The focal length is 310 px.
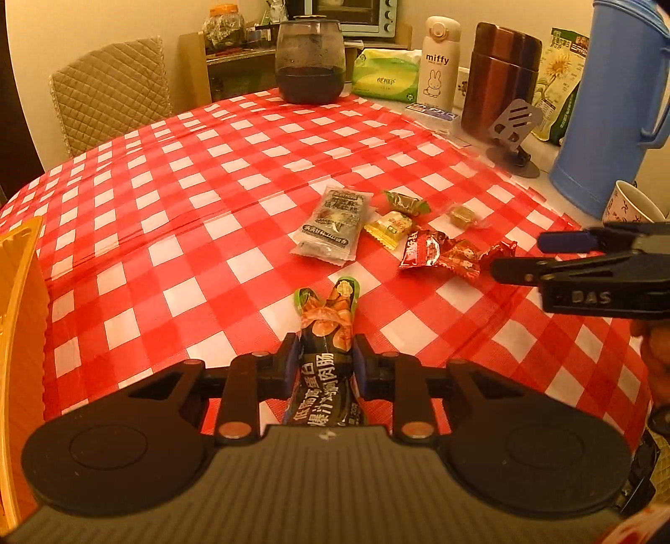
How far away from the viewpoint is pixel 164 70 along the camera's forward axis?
831 millimetres

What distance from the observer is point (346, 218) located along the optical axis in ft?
0.785

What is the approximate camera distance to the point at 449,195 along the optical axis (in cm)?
30.3

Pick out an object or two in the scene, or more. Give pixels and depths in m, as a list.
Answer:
- white bottle (440, 63): 0.413 m
- sausage packet (329, 334): 0.145 m

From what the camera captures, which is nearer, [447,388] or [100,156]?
[447,388]

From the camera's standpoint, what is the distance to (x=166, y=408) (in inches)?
2.48

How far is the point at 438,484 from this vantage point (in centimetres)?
4.3

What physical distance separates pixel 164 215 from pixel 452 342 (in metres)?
0.274

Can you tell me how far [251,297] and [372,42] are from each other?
1327 millimetres

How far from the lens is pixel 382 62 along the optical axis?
0.516 m

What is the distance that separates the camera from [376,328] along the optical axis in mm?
194

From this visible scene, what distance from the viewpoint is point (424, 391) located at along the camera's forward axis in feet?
0.249

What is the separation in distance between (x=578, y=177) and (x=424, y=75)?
1.002ft

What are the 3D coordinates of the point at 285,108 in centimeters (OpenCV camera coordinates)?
(-6.9, -26.6, 48.5)

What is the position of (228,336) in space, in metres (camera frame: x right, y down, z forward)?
(-0.062, 0.046, 0.187)

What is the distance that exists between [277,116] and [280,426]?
0.484 meters

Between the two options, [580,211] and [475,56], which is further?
[475,56]

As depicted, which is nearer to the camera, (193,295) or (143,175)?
(193,295)
